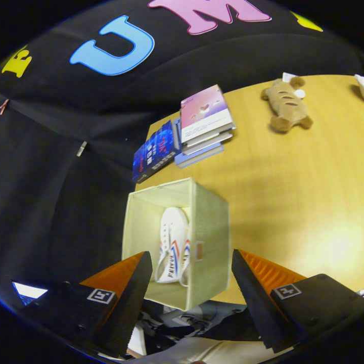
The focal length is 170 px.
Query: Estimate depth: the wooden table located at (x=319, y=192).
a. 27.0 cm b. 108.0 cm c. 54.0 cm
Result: a. 27.0 cm
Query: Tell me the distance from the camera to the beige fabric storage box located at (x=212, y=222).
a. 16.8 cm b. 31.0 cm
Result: b. 31.0 cm
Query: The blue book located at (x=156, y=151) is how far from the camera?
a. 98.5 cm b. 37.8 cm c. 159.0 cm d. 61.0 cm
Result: d. 61.0 cm
